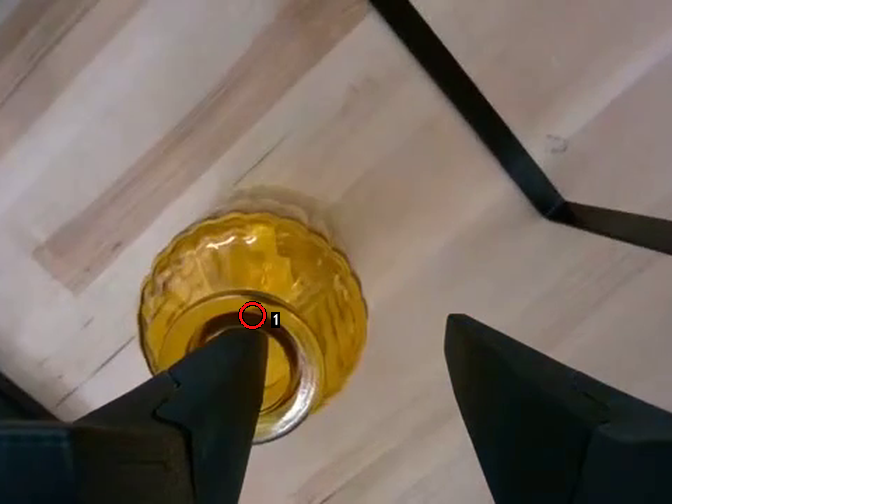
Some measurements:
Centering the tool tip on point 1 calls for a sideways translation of 0.027 m left.
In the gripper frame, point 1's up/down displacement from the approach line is 0.004 m up.
